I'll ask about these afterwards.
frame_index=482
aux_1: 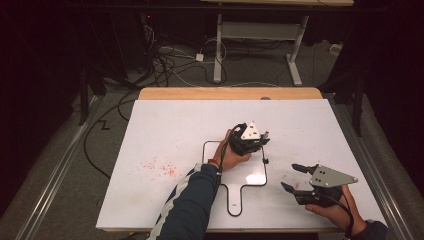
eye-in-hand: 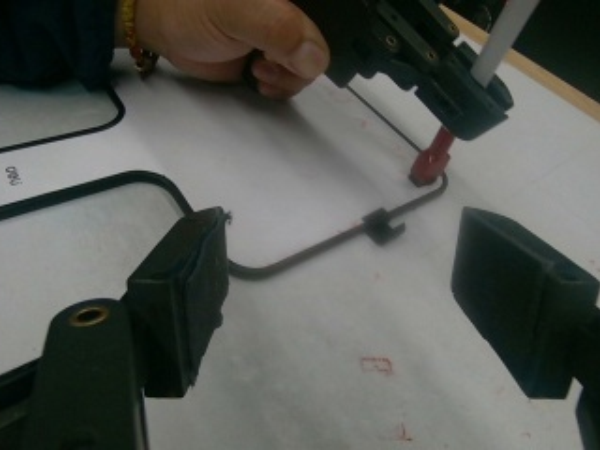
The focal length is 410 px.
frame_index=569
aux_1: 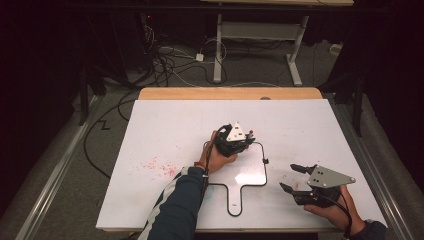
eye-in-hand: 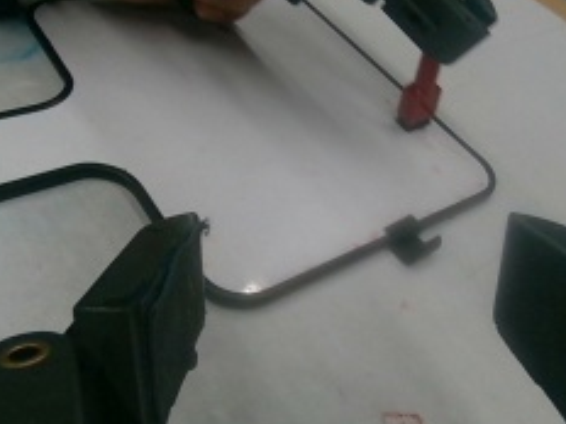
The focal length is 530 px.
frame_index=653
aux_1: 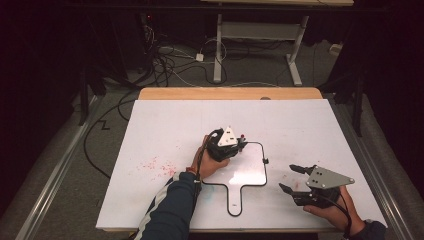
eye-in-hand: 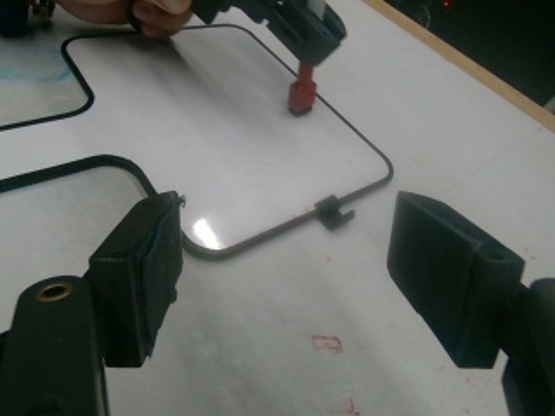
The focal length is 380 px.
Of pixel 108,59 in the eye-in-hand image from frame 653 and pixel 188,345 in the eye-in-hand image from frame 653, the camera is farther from pixel 108,59 in the eye-in-hand image from frame 653.
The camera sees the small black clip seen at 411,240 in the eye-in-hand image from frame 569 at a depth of 21.5 cm.
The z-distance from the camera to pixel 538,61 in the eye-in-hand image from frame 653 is 145.7 cm.
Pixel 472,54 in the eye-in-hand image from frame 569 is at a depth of 34.4 cm.
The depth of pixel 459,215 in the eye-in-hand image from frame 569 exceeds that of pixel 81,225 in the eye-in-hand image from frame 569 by 4.3 cm.
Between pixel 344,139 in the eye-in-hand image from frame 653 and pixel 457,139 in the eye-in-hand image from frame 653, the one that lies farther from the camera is pixel 457,139 in the eye-in-hand image from frame 653.
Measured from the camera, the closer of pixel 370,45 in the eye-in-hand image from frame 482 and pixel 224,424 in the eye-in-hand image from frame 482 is pixel 224,424 in the eye-in-hand image from frame 482.
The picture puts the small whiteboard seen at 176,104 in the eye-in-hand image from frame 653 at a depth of 24.3 cm.
